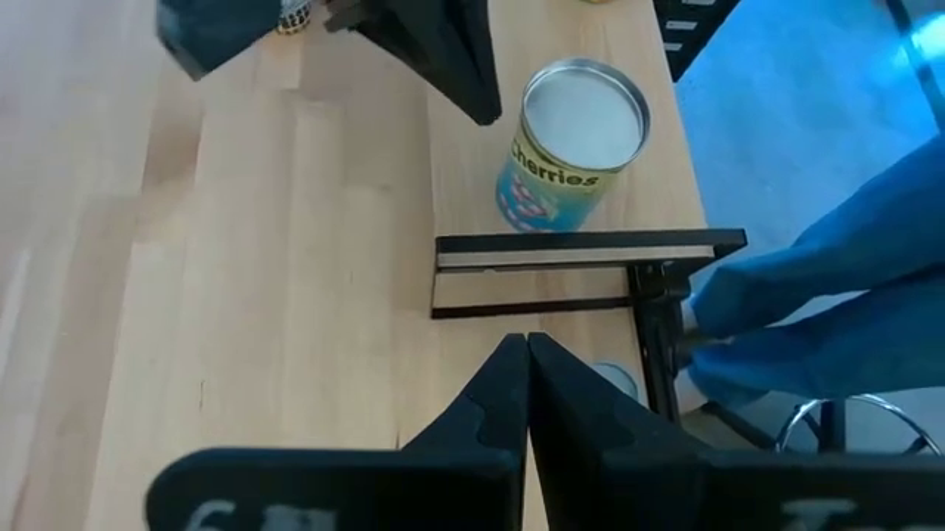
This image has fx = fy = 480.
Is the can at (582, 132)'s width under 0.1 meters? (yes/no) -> Yes
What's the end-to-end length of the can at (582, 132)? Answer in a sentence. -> Judging from the image, the can at (582, 132) is about 0.098 meters long.
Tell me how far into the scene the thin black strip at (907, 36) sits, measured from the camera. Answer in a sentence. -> From where the picture was taken, the thin black strip at (907, 36) is about 1.781 meters away.
